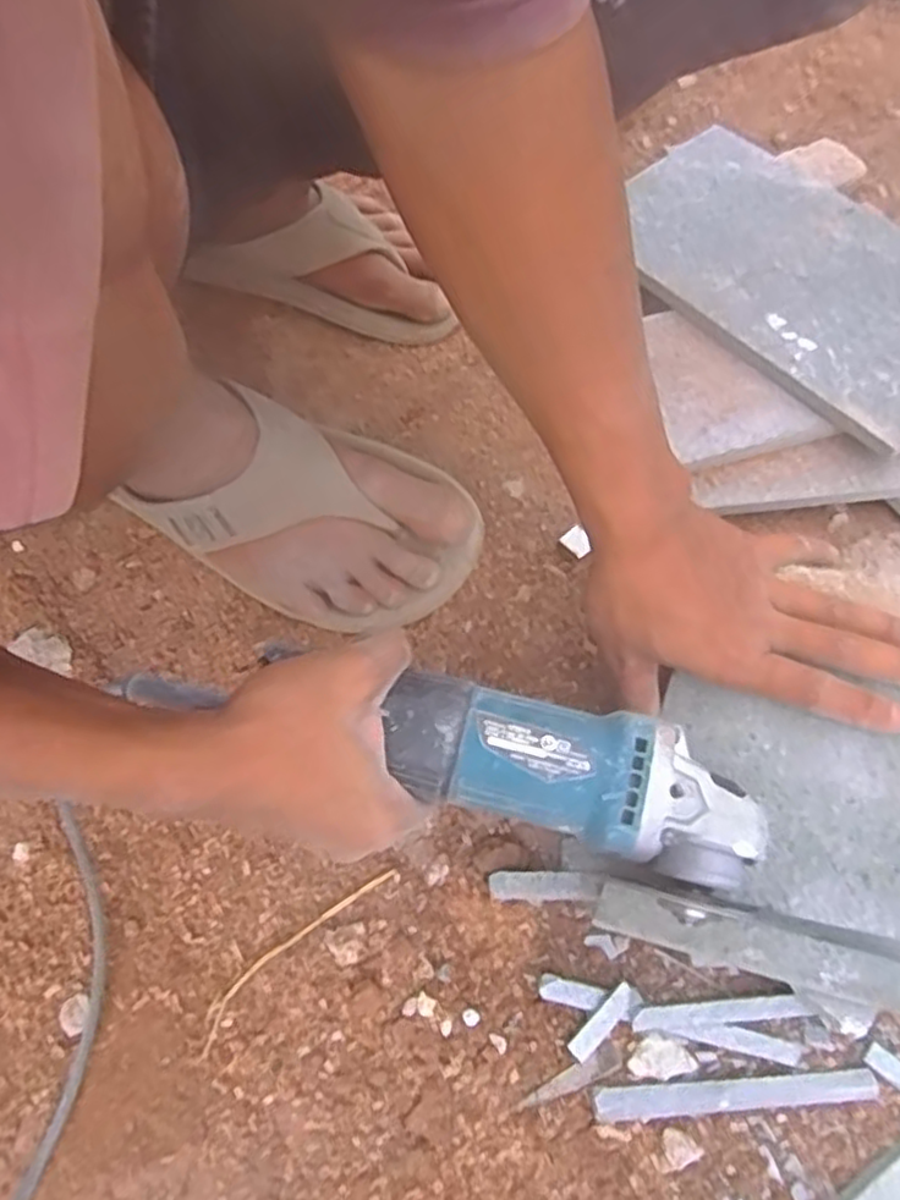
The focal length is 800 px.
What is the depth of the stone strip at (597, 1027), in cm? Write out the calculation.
Endpoints: (633, 991), (574, 1058)
Physical span ≈ 4.9 cm
Apparent span = √((633 − 574)² + (1058 − 991)²) = 89 px
Distance = focal length × physical span ÷ apparent span = 800 × 4.9 ÷ 89 = 44.0 cm
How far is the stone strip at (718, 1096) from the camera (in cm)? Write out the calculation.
Endpoints: (593, 1107), (878, 1085)
Physical span ≈ 15.1 cm
Apparent span = √((878 − 593)² + (1107 − 1085)²) = 286 px
Distance = focal length × physical span ÷ apparent span = 800 × 15.1 ÷ 286 = 42.2 cm
